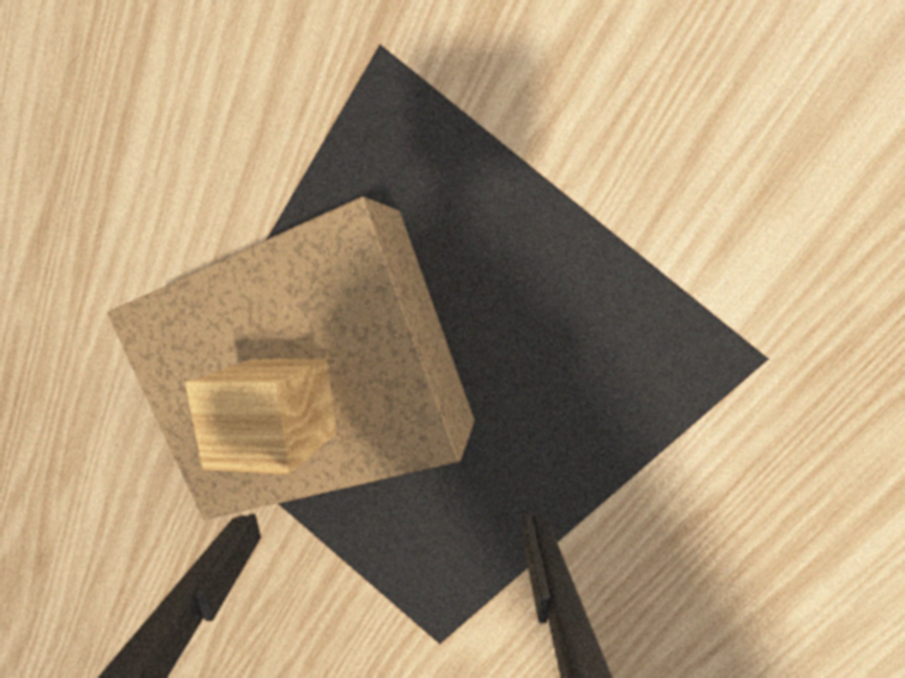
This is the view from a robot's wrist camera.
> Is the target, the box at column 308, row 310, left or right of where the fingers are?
Left
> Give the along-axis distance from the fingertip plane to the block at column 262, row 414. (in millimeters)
33 millimeters
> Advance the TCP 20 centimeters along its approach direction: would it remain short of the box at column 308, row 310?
No
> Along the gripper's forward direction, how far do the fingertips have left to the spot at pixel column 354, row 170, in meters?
0.128 meters
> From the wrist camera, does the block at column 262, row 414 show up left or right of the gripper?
Left
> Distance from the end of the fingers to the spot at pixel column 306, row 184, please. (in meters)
0.176 meters
